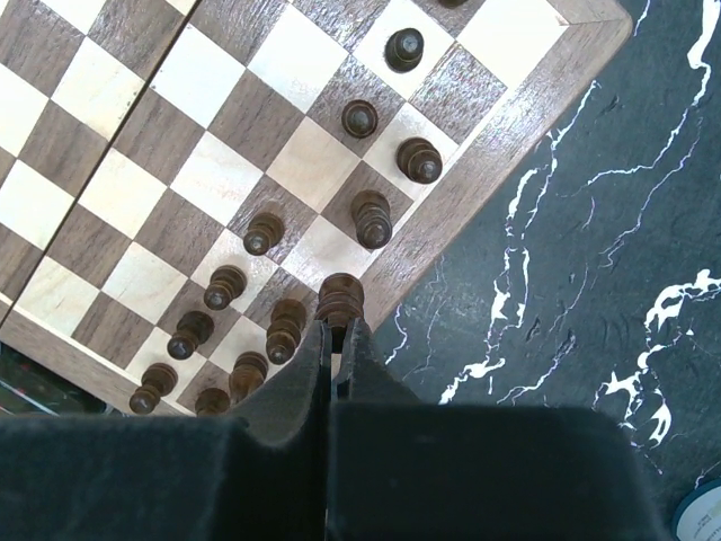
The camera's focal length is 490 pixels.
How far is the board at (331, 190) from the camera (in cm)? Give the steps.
Real span ~ 14.2 cm
Edges: (170, 50), (423, 271)
Span in the image = sqrt((423 - 170)**2 + (271 - 50)**2) = 336 px
Depth = focal length * real span / span in the image = 490 * 14.2 / 336 = 20.7 cm
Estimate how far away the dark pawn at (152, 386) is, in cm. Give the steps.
Real span ~ 2.7 cm
Edges: (130, 409), (171, 368)
Span in the image = sqrt((171 - 130)**2 + (409 - 368)**2) = 58 px
Depth = focal length * real span / span in the image = 490 * 2.7 / 58 = 22.8 cm
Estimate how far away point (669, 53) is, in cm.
22.3
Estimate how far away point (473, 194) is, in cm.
21.7
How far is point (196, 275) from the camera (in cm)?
22.6
